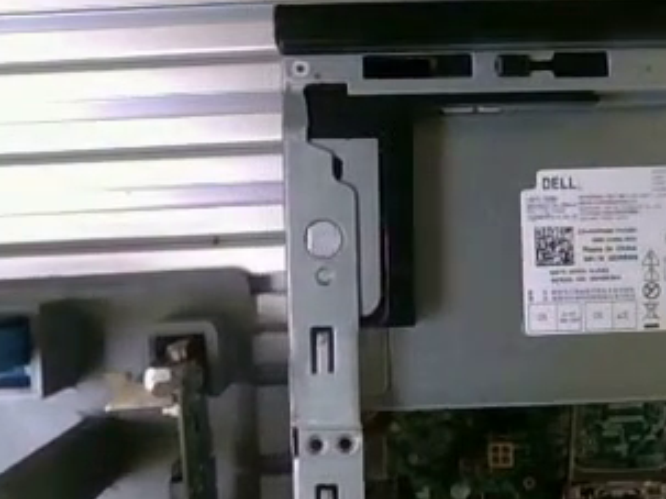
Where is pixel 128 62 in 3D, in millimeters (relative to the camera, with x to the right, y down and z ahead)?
(-89, -81, 381)

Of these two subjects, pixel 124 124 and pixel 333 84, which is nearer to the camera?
pixel 333 84

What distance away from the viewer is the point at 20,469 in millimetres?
285

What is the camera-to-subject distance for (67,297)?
0.375 metres

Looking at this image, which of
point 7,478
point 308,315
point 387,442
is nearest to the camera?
point 308,315

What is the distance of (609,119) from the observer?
22.4 centimetres

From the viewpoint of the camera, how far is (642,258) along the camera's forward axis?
223 millimetres

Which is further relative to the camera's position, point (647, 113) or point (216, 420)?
point (216, 420)

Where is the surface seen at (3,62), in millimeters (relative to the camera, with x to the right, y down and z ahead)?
(-144, -81, 381)

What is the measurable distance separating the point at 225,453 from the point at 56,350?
0.277ft

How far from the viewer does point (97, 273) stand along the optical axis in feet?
1.243

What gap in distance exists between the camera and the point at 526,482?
0.363m

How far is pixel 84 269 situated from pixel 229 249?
6.4cm

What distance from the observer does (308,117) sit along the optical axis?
8.30 inches

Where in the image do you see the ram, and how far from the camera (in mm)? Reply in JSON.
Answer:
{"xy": [194, 475], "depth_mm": 304}

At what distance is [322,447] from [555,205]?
85 millimetres

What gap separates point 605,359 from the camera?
223 millimetres
